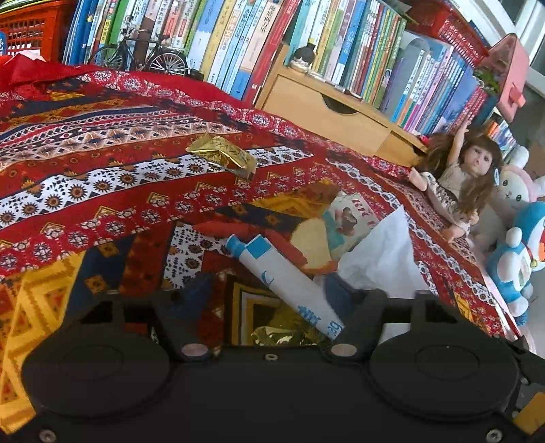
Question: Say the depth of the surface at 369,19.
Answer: 34.7 cm

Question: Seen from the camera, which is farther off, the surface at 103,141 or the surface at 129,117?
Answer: the surface at 129,117

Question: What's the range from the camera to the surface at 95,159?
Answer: 19.1 cm

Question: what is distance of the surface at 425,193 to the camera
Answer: 47.2 cm

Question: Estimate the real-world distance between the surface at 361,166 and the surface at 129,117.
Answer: 36.5 cm

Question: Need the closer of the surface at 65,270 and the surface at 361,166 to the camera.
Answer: the surface at 65,270

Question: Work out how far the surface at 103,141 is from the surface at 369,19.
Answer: 47.9 cm

